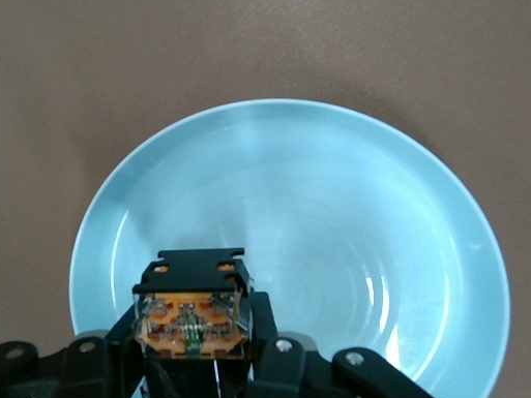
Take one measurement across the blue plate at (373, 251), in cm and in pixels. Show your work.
Actual size ≈ 17.4 cm
Opposite edges: (96, 195), (507, 285)
Apparent size = √((507 - 96)² + (285 - 195)²) = 421 px
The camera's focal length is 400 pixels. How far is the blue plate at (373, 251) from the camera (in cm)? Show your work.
Depth = focal length · actual size / apparent size = 400 · 17.4 / 421 = 16.5 cm
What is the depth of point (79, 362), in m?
0.107
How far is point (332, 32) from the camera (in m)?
0.168
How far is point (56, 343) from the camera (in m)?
0.216
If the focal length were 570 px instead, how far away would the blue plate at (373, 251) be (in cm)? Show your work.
Depth = focal length · actual size / apparent size = 570 · 17.4 / 421 = 23.6 cm
